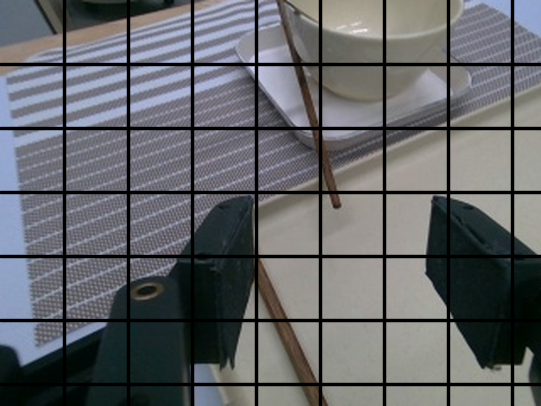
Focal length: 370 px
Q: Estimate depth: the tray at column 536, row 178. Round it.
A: 22 cm
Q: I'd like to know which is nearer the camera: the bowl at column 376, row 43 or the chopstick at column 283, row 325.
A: the chopstick
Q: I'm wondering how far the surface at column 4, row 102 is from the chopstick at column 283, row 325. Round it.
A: 28 cm
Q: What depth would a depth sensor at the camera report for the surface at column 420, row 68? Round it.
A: 24 cm
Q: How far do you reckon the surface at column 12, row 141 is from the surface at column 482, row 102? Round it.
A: 35 cm
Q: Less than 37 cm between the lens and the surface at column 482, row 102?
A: yes
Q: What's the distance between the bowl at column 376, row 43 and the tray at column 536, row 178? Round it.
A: 13 cm
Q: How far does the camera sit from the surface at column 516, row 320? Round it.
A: 7 cm
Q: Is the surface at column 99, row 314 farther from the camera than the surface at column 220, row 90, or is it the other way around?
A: the surface at column 220, row 90
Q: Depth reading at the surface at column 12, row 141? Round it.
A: 27 cm
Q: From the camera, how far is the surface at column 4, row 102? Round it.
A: 30 cm
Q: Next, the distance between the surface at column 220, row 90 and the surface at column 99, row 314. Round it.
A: 18 cm
